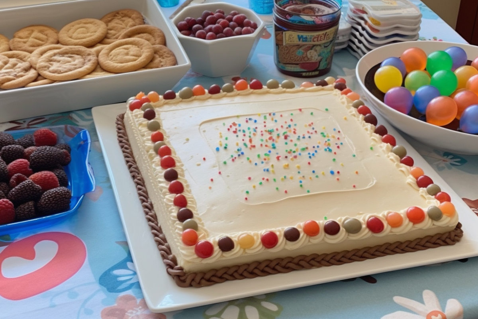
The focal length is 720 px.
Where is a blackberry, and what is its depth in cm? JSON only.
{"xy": [48, 158], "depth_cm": 52.9}
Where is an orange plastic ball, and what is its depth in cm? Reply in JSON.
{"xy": [441, 111], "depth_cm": 55.3}
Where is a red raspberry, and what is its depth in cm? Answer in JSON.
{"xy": [45, 180], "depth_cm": 51.2}
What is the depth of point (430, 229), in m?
0.489
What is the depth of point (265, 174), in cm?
51.2
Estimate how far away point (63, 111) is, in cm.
61.9
